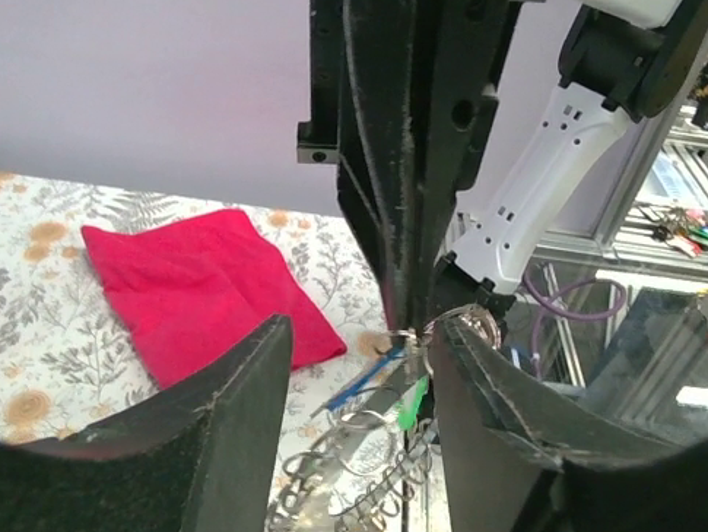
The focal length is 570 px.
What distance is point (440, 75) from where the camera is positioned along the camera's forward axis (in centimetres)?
17.9

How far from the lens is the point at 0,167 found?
0.901 meters

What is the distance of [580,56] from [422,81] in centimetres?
35.9

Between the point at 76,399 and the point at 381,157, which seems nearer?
the point at 381,157

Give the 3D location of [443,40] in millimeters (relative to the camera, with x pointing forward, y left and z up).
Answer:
(174, -28, 70)

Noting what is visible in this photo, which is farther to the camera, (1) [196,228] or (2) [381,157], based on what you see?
(1) [196,228]

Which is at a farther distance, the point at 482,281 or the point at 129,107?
the point at 129,107

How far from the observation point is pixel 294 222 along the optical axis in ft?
2.704

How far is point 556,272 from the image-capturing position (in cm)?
80.6

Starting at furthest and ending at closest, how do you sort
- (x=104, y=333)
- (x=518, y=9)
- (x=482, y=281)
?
(x=104, y=333), (x=482, y=281), (x=518, y=9)

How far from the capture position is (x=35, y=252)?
2.370ft

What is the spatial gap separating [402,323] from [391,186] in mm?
47

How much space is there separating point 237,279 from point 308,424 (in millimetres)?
208

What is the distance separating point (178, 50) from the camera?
29.83 inches

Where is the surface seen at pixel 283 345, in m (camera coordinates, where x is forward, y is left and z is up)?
(0.138, 0.017, -0.019)

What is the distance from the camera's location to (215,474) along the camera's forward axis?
0.082 m

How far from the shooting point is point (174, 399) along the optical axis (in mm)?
89

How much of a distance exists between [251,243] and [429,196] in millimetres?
586

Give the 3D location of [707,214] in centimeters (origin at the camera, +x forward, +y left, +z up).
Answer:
(96.8, -62.1, 9.1)

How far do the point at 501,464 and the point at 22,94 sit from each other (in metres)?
0.931

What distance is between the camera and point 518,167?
51.8 centimetres

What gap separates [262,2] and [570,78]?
0.411 m

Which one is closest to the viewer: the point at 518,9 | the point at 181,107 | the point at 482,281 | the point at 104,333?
the point at 518,9
